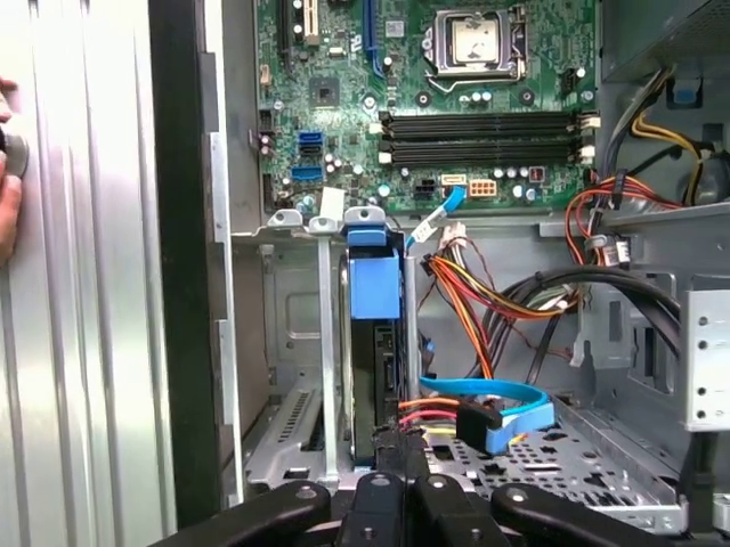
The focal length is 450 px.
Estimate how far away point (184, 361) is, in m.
0.184
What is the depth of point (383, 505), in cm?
10.1
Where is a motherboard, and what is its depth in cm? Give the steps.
Position in the image: (396, 101)
Edges: (260, 107), (594, 107)
Size in the image = 594 − 260 = 334 px
Physical size ≈ 24.8 cm
Depth = focal length × physical size ÷ size in the image = 450 × 24.8 ÷ 334 = 33.4 cm
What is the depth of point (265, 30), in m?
0.332
